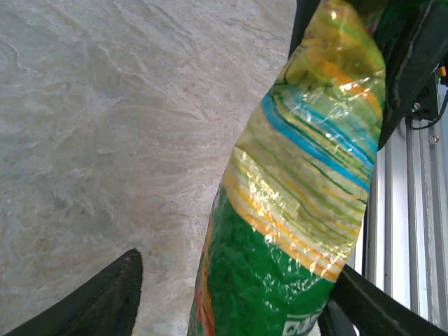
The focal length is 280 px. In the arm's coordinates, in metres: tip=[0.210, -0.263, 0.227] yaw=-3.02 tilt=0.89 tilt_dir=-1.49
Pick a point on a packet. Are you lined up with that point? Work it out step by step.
Packet: at (301, 182)
Spot straight below the gripper: (227, 263)
Error right in the image ~ 0.016 m
Error up in the image ~ 0.016 m
Image right, in the arm's axes = (cos(yaw), sin(yaw)) = (cos(-3.02), sin(-3.02)) = (-0.993, -0.121)
Image up, in the arm's axes = (-sin(yaw), cos(yaw)) = (0.121, -0.993)
Move = error right * image right + error up * image up = 0.016 * (-0.993, -0.121) + 0.016 * (0.121, -0.993) = (-0.014, -0.018) m
Target = tip + move = (0.210, -0.263) + (-0.014, -0.018) = (0.196, -0.281) m
Length of the move = sqrt((-0.014)**2 + (-0.018)**2) = 0.023 m
Lined up (within 0.02 m)? 0.023 >= 0.02, so no
